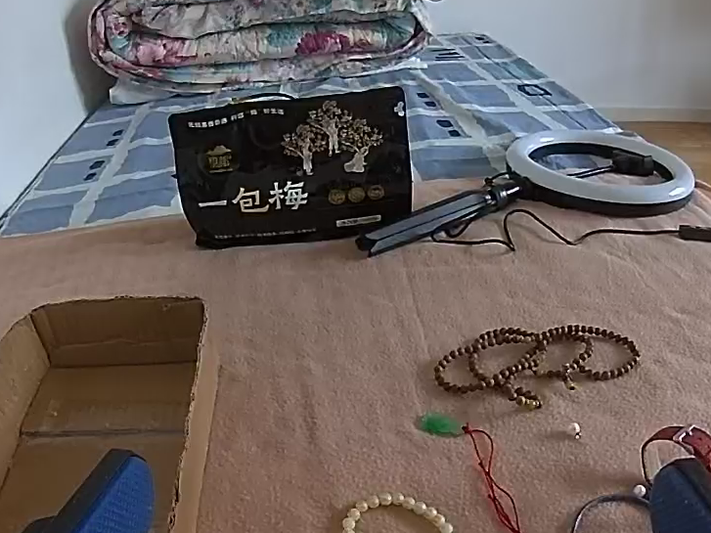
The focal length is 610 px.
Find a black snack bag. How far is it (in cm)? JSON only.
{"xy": [266, 171], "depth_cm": 58.1}
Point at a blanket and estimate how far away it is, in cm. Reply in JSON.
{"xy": [260, 8], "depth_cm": 111.5}
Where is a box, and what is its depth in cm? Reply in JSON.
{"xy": [81, 378], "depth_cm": 43.9}
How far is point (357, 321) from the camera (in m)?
0.51
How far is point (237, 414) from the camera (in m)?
0.42
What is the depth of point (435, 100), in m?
1.08
